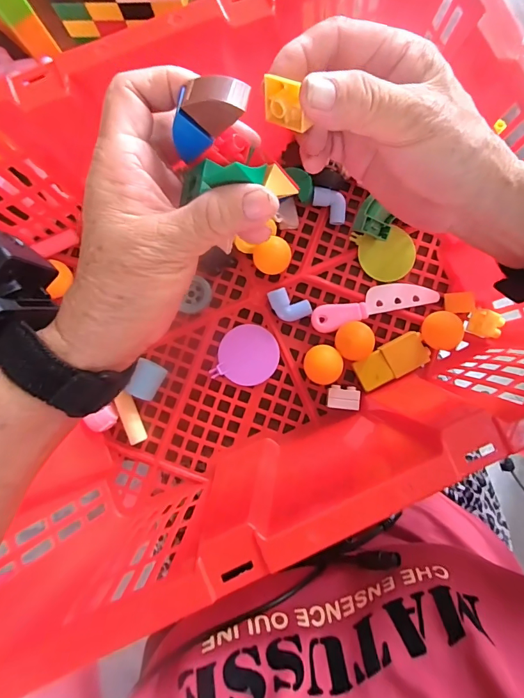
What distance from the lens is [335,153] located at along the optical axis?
0.221 m

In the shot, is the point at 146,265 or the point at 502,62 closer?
the point at 146,265

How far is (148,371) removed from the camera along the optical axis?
1.259ft

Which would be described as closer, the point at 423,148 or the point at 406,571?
the point at 423,148

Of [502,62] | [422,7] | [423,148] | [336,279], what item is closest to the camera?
[423,148]

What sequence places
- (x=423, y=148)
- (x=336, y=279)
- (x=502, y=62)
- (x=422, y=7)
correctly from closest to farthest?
(x=423, y=148), (x=502, y=62), (x=422, y=7), (x=336, y=279)

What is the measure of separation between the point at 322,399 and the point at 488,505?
0.230 m

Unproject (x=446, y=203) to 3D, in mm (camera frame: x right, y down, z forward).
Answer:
(91, -72, 184)

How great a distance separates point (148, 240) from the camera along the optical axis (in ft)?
0.540

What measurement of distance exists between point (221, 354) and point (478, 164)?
0.276m

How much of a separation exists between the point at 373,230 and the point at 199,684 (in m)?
0.360

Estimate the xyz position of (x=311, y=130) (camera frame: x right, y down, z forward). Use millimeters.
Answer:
(26, -113, 192)

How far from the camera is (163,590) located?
24.1cm

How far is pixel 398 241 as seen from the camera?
0.389 metres

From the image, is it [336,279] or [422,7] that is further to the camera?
[336,279]

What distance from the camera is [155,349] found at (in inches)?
15.92

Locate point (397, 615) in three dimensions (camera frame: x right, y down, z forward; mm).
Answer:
(81, 155, 250)

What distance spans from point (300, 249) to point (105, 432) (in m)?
0.259

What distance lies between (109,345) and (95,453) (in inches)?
9.42

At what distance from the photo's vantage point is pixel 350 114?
0.155m

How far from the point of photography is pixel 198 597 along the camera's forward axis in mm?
237

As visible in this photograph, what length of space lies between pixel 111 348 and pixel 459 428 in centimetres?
19.4

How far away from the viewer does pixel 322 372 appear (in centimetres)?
37.3
